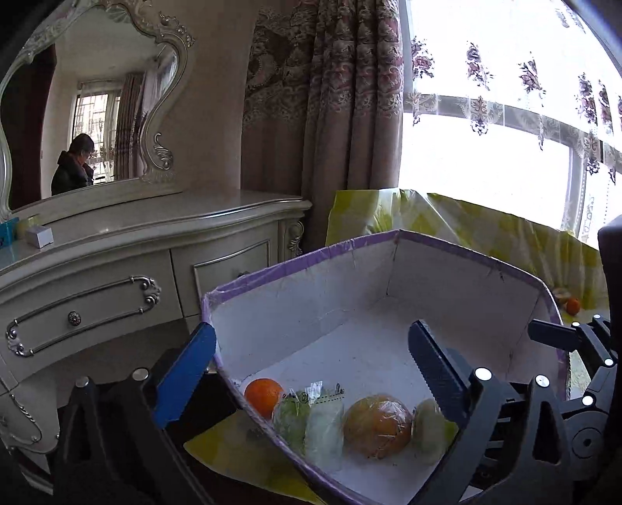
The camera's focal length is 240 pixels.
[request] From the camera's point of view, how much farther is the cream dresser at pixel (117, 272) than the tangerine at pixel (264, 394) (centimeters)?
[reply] 13.4
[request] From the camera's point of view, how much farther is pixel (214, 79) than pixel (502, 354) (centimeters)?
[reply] 41.3
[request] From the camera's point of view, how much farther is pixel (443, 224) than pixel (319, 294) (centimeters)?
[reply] 19.1
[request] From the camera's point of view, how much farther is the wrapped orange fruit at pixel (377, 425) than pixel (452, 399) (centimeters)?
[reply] 9.3
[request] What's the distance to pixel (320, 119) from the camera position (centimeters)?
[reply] 55.1
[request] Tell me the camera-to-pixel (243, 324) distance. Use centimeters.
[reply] 20.4
